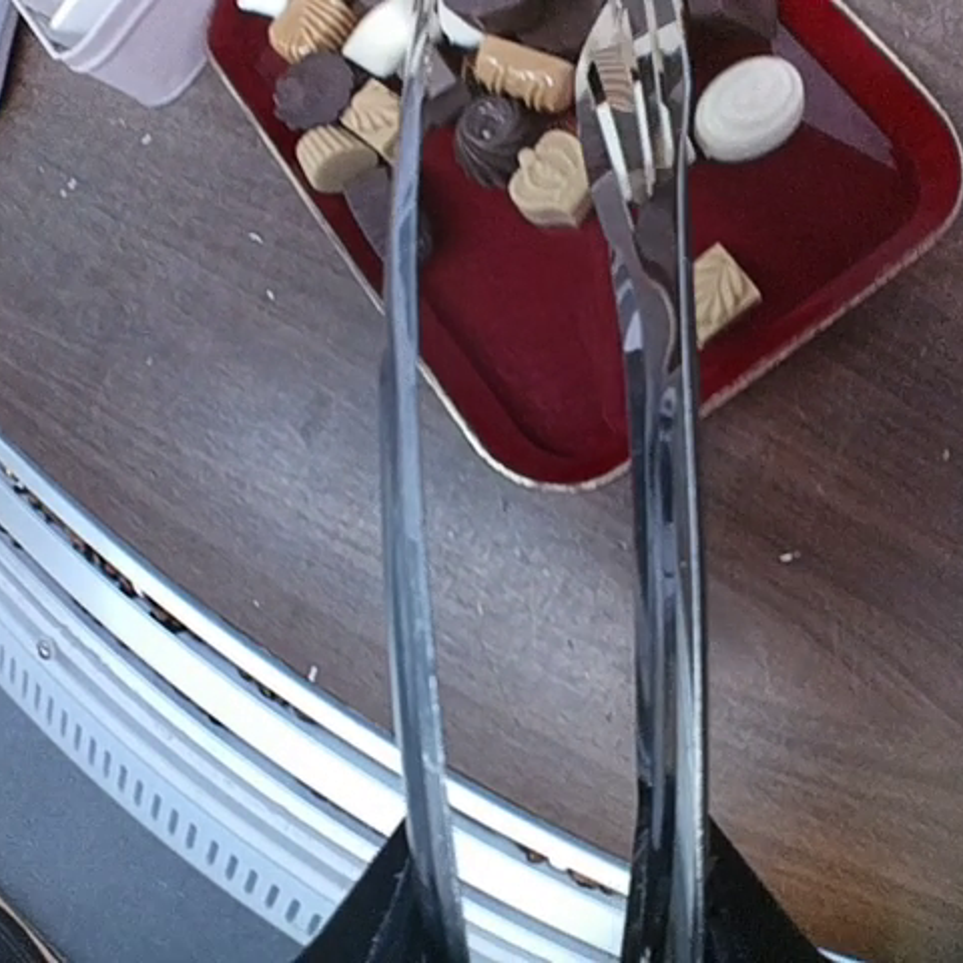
In which direction, right or left, would the red tray seen at (x=823, y=219) travel across the frame if it were brought toward the middle? Answer: left
Sorting the image centre and the red tray seen at (x=823, y=219) by x descending, which comes first, the object or the centre? Answer: the object
